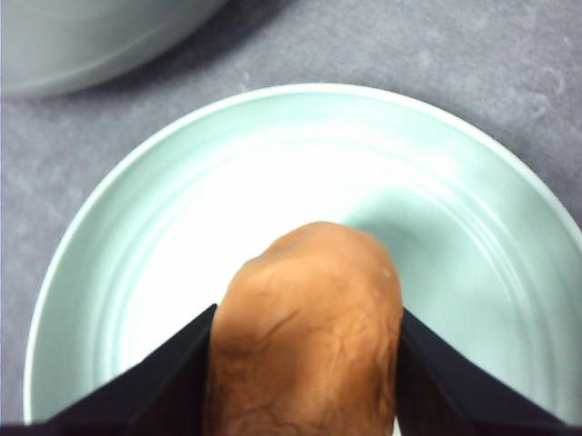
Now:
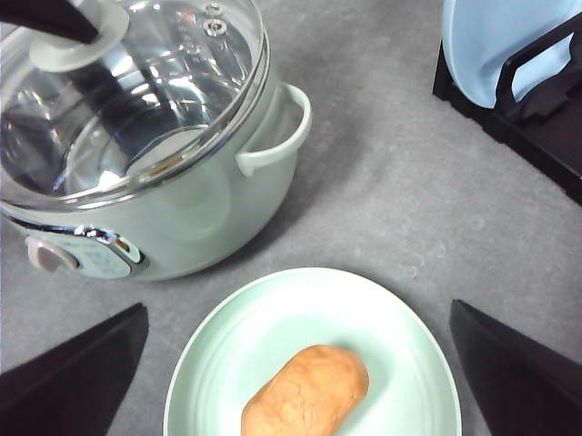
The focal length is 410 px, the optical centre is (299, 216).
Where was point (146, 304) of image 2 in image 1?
[23, 144]
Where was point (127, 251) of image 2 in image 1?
out of view
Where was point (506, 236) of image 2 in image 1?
out of view
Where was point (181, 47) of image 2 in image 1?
out of view
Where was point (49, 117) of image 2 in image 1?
out of view
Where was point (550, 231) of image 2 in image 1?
out of view
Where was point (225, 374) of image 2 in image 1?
[152, 281]
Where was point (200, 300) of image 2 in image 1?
[115, 141]
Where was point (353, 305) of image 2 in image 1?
[406, 169]
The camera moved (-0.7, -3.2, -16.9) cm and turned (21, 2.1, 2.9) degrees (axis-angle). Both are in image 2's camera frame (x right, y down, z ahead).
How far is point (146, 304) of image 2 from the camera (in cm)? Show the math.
In image 1: (23, 144)
Lens distortion: small
Without the rotation = (23, 144) rotated by (-21, -2.1, -2.9) degrees = (-2, 311)
Parallax in x = -2 - 146 = -148 px
Pixels from centre = -2 - 299 = -301 px
Depth = (focal length × move right - pixels from centre × move ahead) / parallax = (410 × (-0.7) - (-301) × (-16.9)) / (-148) = (-287 - 5086.9) / (-148) = -5373.9 / (-148) = 36.3 cm
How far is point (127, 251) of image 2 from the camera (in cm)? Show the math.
In image 1: out of view, so can't triangulate
Depth by eye ≈ 29.0 cm
